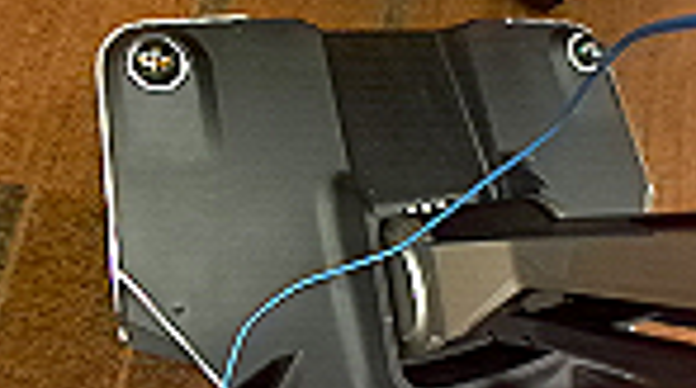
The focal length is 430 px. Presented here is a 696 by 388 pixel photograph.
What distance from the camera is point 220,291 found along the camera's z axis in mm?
378

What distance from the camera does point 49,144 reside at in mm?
640

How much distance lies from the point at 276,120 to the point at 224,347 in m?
0.217

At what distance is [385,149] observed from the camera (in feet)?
1.575

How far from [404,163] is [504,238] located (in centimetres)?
21.1

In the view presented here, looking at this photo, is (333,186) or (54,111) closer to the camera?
(333,186)

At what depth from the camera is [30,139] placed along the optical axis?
0.634 metres

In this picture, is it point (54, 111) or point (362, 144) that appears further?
point (54, 111)

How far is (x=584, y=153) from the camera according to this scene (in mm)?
547

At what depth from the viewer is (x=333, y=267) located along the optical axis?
1.304 feet

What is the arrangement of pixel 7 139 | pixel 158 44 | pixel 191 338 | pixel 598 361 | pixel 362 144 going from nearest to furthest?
pixel 598 361
pixel 191 338
pixel 158 44
pixel 362 144
pixel 7 139

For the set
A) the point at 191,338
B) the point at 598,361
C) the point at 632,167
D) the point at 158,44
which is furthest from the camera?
the point at 632,167

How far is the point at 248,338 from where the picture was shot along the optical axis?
0.373 m

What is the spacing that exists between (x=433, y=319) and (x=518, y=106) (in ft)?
1.035

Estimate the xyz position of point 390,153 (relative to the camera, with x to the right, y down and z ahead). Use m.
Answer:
(0.048, -0.045, 0.480)

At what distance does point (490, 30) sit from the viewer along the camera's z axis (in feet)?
1.801

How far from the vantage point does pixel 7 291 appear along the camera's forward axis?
0.609 metres

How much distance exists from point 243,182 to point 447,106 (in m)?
0.270

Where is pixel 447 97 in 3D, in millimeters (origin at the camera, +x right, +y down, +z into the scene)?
(125, -122, 534)

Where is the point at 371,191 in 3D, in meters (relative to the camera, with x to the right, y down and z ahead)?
(0.025, -0.003, 0.455)

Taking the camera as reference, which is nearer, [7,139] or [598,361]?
[598,361]

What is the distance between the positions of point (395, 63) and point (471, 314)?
331mm

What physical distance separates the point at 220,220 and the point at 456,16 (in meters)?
0.704
